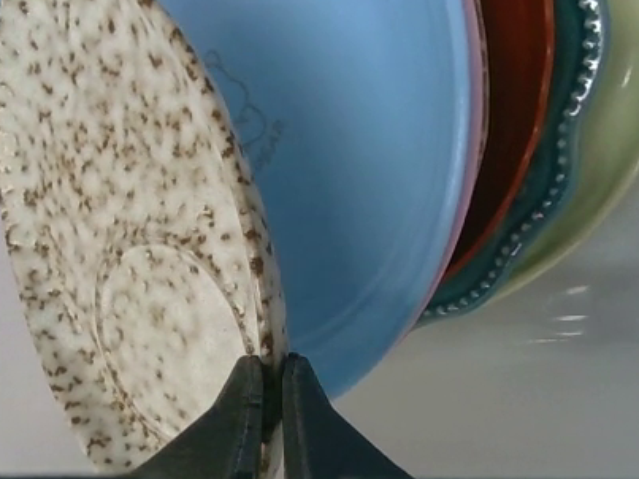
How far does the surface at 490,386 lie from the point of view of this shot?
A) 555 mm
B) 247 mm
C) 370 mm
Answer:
B
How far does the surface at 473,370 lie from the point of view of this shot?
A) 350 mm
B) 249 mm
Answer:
B
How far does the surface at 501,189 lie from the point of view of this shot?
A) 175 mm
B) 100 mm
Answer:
A
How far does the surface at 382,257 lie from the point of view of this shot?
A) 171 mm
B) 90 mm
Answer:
A
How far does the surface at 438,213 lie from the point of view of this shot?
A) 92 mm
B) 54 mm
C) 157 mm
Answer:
C
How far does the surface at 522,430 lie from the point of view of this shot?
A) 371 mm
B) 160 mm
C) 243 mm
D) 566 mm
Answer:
C
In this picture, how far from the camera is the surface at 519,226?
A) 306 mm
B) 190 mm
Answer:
B
